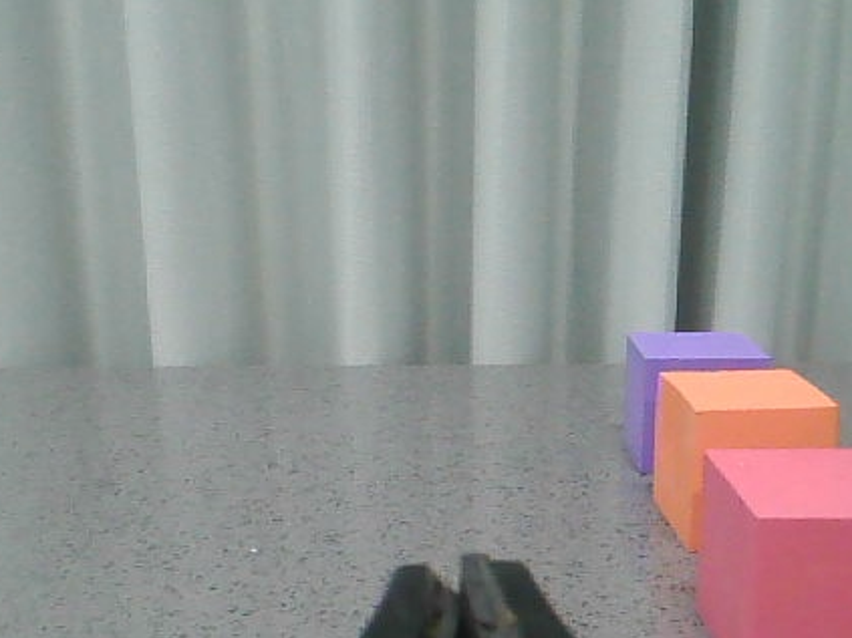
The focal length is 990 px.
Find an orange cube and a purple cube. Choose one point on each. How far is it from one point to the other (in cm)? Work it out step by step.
Orange cube: pixel (768, 407), depth ≈ 39.2 cm
Purple cube: pixel (657, 353), depth ≈ 48.7 cm
Offset across the image ≈ 3.6 cm
Depth offset = 48.7 - 39.2 = 9.5 cm
Total distance = √(offset across the image² + depth offset²) = √(3.6² + 9.5²) = 10.2 cm
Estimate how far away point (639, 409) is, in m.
0.493
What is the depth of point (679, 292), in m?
0.703
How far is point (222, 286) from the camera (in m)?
0.698
